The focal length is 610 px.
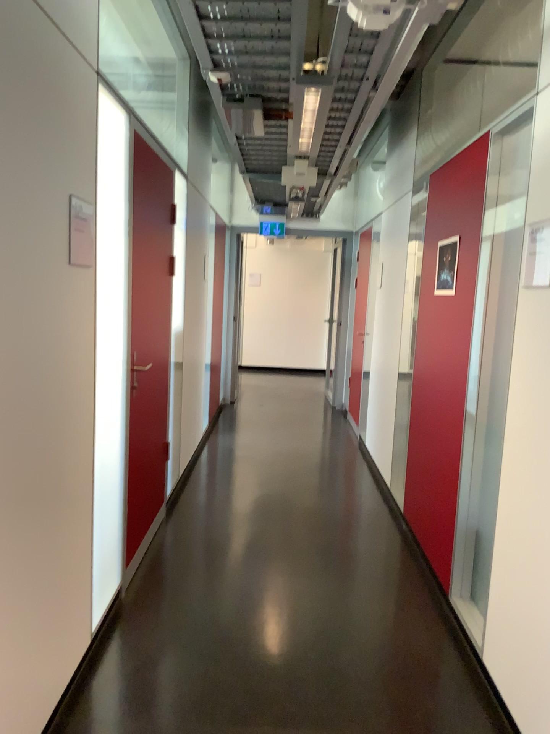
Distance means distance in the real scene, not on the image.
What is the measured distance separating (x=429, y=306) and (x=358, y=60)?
1.54 metres

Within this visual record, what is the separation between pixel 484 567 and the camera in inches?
98.6

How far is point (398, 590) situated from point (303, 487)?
152 cm

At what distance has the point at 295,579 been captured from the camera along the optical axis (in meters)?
3.07

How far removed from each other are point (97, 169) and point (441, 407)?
6.51ft

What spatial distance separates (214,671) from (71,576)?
68cm

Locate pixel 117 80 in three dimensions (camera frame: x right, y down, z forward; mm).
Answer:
(-967, -1732, 3707)

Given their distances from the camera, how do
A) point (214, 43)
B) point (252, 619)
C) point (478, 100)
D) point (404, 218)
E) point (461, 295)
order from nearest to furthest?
point (214, 43) < point (252, 619) < point (461, 295) < point (478, 100) < point (404, 218)

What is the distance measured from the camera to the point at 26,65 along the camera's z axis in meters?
1.52

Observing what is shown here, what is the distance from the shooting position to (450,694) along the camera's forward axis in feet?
7.35

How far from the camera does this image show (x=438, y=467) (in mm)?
3102

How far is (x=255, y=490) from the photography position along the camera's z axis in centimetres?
439

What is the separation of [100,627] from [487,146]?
2677mm

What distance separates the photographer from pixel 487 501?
2535 millimetres

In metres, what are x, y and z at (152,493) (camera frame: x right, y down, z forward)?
(-0.70, 0.72, 3.44)

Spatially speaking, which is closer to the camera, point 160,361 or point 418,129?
point 160,361

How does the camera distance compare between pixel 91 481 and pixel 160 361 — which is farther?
pixel 160 361

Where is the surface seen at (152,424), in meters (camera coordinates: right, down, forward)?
(-0.69, 0.33, 3.36)

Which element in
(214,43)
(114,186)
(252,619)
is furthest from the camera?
(252,619)

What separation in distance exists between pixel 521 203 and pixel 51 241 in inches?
64.3

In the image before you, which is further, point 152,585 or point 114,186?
point 152,585

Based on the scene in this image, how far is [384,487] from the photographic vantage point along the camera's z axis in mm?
4562

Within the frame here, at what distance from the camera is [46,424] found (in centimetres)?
178
